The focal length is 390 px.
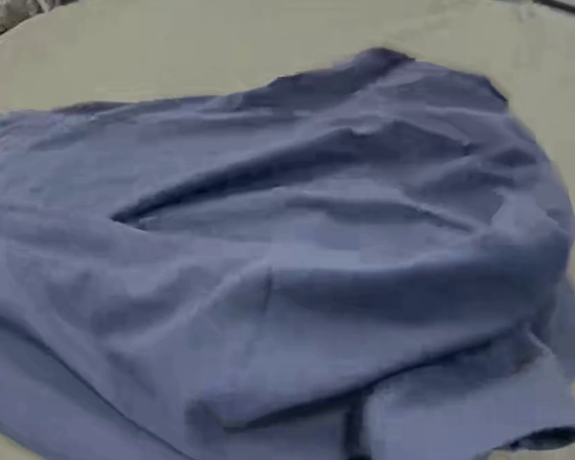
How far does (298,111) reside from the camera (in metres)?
0.28

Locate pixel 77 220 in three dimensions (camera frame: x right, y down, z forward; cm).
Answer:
(-12.9, -1.0, 22.4)

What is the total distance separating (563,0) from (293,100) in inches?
106.65

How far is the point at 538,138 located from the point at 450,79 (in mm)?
88

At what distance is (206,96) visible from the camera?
12.91 inches

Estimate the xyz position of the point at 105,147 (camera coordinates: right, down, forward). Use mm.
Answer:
(-146, -67, 294)

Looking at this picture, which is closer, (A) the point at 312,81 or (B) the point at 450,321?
(B) the point at 450,321

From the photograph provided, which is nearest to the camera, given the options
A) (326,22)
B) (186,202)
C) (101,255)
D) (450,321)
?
(450,321)

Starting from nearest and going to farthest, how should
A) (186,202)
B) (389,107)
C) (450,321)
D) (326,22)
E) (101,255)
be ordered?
(450,321), (101,255), (186,202), (389,107), (326,22)

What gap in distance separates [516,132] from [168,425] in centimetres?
26.3

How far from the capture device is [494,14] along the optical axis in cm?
55.5

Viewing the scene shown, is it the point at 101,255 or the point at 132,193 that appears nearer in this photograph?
the point at 101,255

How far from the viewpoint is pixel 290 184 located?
0.22m

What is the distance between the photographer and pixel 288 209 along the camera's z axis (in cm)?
21.1

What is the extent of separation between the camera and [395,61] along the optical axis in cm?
30.1

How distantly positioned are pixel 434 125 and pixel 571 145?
13.9cm

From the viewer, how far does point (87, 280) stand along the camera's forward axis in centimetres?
18.7

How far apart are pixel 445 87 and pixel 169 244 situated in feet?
0.74

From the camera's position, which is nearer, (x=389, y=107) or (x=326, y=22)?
(x=389, y=107)

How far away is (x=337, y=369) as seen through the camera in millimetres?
126

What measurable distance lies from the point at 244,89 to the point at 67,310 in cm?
24.6

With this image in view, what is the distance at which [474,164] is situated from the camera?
0.21 metres

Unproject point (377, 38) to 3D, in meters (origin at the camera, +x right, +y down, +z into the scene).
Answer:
(0.095, -0.237, 0.441)
